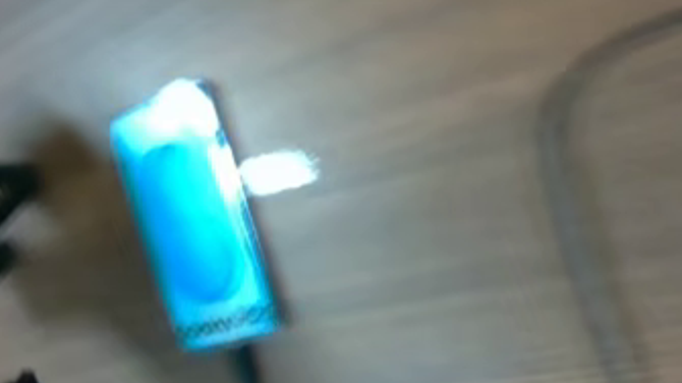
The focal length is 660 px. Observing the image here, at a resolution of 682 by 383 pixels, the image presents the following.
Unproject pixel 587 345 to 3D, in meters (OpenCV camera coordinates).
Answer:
(0.115, 0.071, 0.303)

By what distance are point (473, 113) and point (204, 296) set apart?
0.606 feet

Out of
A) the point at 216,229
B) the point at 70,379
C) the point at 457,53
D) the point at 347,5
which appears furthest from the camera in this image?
the point at 70,379

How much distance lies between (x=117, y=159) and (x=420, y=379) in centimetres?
22.2

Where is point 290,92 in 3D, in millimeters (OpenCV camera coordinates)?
(-27, -53, 353)

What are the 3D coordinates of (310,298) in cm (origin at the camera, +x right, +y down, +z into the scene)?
(-1.6, 5.8, 36.2)

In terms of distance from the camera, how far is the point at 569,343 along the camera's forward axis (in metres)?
0.307

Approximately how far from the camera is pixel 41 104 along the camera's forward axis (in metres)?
0.430

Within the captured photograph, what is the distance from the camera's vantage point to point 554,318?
1.010ft

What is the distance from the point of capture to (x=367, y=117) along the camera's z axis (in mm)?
335

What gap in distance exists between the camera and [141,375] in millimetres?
420

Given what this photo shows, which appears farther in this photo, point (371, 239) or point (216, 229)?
point (216, 229)

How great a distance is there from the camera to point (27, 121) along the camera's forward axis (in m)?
0.437

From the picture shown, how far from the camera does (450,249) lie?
32.5cm

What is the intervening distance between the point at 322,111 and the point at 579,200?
13.6 centimetres

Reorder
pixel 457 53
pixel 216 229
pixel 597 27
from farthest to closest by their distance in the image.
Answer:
pixel 216 229, pixel 457 53, pixel 597 27

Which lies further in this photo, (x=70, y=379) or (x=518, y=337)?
(x=70, y=379)

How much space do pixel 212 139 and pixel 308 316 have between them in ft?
0.363

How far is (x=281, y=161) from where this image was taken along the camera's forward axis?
35.9 cm

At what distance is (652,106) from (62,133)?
1.130ft

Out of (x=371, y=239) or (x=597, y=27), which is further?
(x=371, y=239)

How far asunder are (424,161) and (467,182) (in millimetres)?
24

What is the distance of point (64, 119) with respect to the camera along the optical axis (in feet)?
1.388
